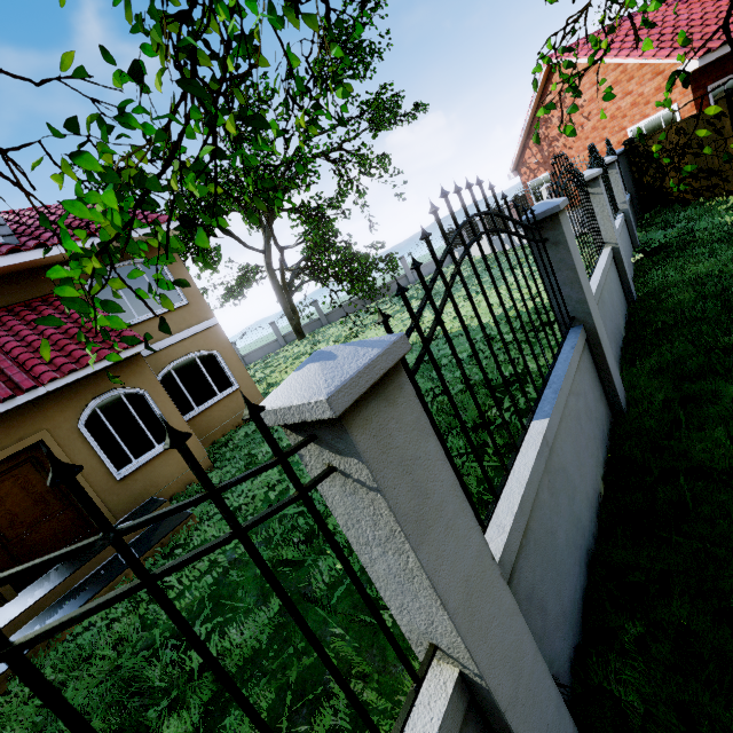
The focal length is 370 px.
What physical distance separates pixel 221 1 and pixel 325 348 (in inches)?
78.3

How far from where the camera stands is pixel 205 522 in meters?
6.00

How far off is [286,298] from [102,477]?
19.8 meters

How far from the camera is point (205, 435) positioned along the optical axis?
10.9 m

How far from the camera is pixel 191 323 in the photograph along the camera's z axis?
36.8 feet

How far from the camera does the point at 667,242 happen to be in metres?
9.15

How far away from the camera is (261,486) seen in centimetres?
675

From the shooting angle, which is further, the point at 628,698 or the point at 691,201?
the point at 691,201

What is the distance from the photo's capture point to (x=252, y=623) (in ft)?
11.5

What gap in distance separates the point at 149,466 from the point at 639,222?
617 inches

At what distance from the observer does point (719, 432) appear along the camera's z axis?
10.9 ft

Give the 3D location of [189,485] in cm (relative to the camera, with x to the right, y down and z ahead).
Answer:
(-402, 270, 834)

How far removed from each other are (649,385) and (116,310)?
5.65m

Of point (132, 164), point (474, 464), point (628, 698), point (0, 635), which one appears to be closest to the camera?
point (0, 635)

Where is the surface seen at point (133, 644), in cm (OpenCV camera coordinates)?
(-259, 308, 407)

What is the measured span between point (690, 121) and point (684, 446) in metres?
10.7

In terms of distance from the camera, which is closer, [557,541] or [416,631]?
[416,631]

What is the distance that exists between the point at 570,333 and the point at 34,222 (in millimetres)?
13773

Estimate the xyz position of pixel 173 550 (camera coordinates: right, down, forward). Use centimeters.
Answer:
(-316, 301, 599)

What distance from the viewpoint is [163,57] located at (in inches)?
80.2

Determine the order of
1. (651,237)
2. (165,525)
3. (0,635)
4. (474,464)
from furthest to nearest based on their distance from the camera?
(651,237) → (165,525) → (474,464) → (0,635)

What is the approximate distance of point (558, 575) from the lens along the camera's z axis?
7.88 feet

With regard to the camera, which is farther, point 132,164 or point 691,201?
point 691,201
